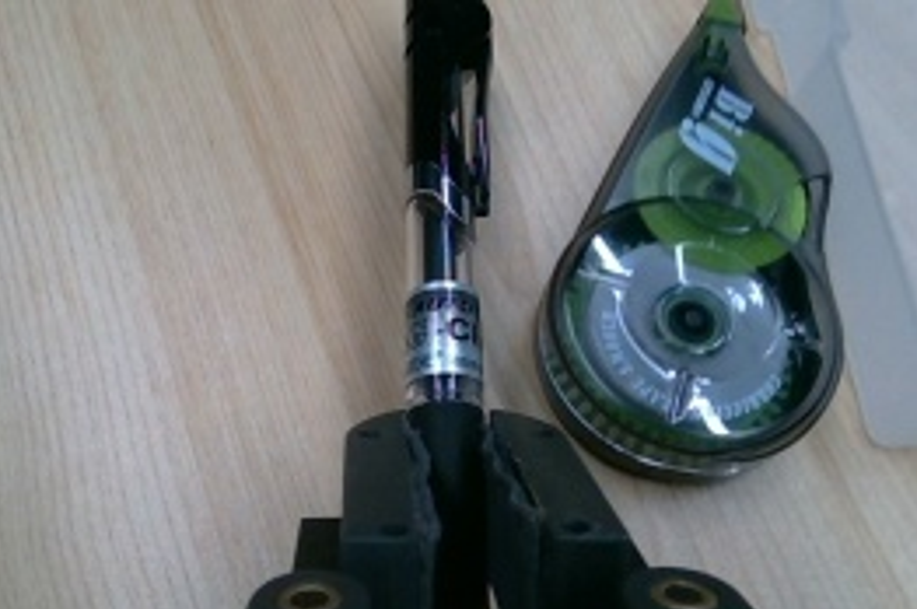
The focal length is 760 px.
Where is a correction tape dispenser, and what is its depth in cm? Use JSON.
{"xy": [691, 344], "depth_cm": 12.4}
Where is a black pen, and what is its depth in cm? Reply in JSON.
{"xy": [453, 442], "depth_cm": 9.2}
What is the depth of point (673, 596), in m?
0.07
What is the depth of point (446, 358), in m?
0.09
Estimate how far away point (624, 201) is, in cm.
13.1
